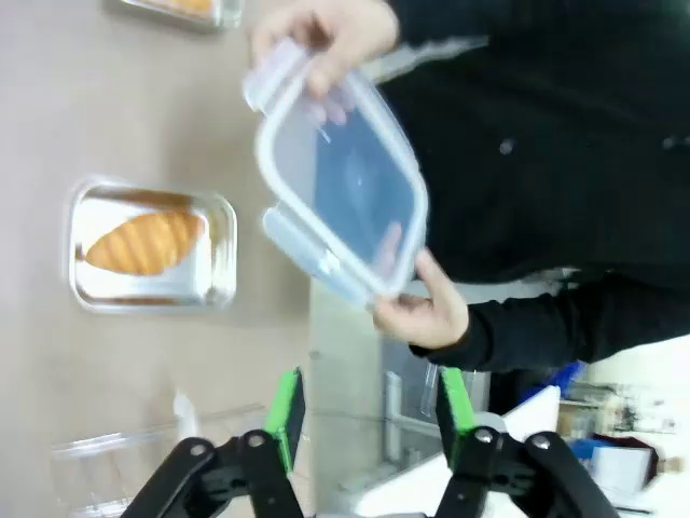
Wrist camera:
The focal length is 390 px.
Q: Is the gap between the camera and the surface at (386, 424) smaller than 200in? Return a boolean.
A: true
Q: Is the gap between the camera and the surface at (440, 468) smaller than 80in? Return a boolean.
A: true
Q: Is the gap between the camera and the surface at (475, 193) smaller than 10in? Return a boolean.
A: false
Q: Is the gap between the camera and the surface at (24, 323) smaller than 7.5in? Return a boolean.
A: false
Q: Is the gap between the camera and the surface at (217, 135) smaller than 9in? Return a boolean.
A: false
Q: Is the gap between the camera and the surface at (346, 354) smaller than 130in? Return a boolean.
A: true
